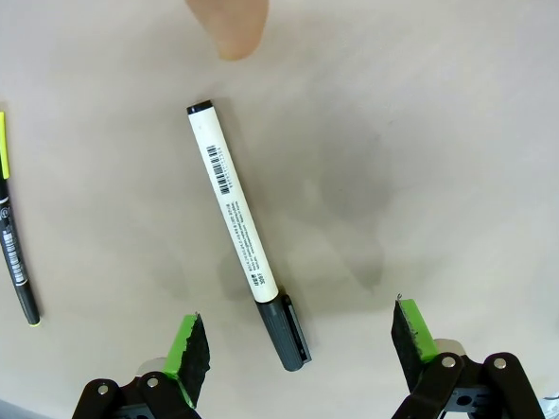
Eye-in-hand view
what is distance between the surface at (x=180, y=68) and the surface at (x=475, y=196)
around 13.5 centimeters
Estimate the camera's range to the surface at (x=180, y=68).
around 11.7 centimeters
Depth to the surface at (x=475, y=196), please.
around 13.7 centimeters
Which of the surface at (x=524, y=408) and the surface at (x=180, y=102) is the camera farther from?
the surface at (x=180, y=102)
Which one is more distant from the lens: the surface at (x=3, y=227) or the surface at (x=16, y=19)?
the surface at (x=3, y=227)
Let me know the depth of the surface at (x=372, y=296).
around 15.9 centimeters
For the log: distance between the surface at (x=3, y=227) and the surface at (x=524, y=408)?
around 22.5 centimeters
